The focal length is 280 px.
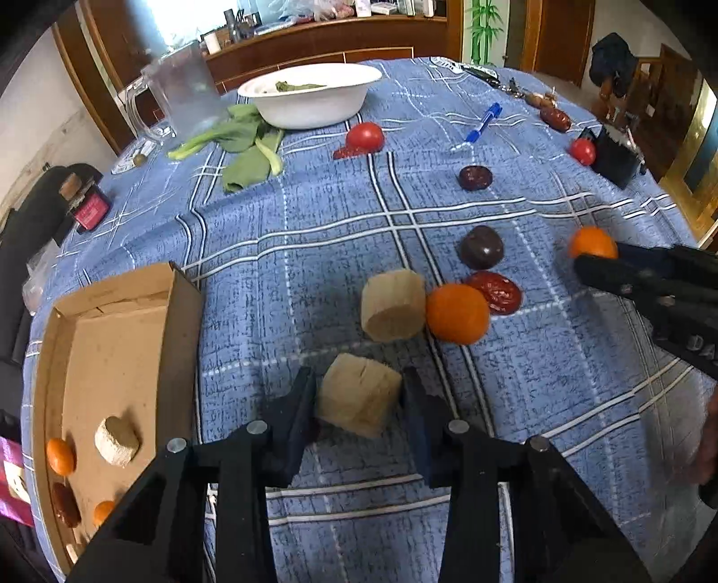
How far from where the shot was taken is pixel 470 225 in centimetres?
17.0

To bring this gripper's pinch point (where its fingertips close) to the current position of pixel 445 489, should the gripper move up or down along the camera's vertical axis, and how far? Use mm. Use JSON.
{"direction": "down", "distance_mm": 53}

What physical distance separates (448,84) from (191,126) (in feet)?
1.17

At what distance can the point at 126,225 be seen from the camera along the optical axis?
0.23m

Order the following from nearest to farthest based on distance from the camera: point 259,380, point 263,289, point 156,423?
1. point 156,423
2. point 259,380
3. point 263,289

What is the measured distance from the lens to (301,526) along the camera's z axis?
99mm

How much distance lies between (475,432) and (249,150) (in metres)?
0.29

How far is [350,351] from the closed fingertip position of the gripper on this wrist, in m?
0.01

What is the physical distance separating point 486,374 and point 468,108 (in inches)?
11.87

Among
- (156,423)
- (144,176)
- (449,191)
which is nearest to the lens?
(156,423)

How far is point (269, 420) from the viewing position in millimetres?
82

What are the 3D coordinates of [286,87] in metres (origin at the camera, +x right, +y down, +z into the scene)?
(-0.084, -0.253, 0.245)

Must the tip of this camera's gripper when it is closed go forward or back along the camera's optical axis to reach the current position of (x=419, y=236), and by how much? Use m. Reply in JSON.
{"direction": "forward", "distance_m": 0.038}

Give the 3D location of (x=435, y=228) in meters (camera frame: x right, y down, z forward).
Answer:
(0.050, -0.048, 0.171)

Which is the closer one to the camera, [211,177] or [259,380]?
[259,380]

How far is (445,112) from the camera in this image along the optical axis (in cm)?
24.4

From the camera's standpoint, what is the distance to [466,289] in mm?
119

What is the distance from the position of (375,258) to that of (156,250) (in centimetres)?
19.0

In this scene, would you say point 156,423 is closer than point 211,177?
Yes

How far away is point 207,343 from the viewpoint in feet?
0.49

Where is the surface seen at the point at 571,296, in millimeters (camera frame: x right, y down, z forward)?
(136, -4, 137)

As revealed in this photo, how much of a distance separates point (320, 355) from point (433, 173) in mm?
161

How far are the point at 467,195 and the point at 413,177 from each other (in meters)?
0.04

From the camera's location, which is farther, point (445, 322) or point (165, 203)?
point (165, 203)

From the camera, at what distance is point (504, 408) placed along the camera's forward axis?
0.382 feet

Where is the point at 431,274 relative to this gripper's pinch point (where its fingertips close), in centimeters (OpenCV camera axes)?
(4.3, -5.0, 2.4)

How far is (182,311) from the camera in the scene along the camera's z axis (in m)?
0.13
